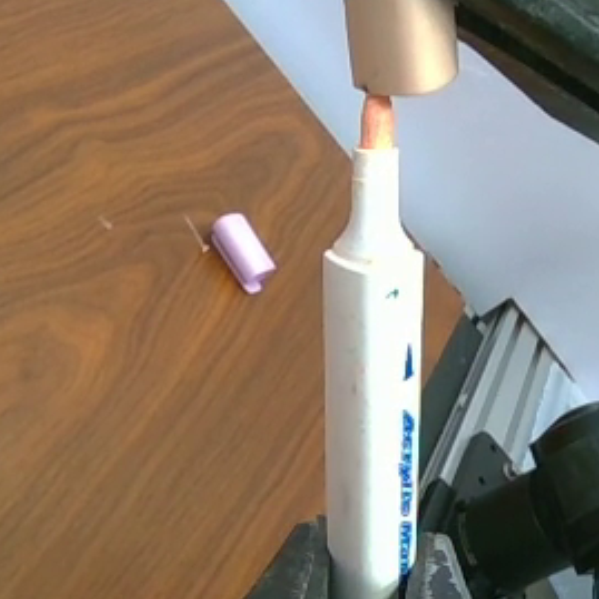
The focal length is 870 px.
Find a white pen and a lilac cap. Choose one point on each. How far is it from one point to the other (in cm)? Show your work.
White pen: at (375, 263), depth ≈ 10.3 cm
Lilac cap: at (232, 232), depth ≈ 49.2 cm
Difference in the image plane ≈ 13.0 cm
Depth difference = 49.2 - 10.3 = 38.9 cm
Distance = sqrt(difference in the image plane^2 + depth difference^2) = sqrt(13.0^2 + 38.9^2) = 41.0 cm
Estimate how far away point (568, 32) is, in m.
0.101
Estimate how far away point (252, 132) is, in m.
0.590
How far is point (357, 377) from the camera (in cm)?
10.8
